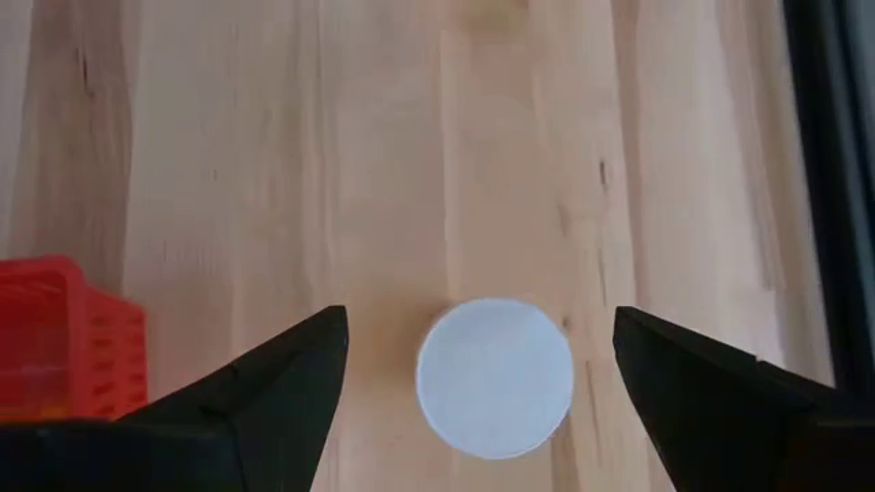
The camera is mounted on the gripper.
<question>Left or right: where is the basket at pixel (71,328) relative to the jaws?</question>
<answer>left</answer>
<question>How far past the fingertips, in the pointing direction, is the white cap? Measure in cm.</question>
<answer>0.9</answer>
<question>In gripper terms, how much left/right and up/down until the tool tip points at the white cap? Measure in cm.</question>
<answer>right: 0.4 and down: 1.8</answer>
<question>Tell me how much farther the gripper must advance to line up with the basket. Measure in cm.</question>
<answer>1.5</answer>
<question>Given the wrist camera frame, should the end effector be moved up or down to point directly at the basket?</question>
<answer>down</answer>
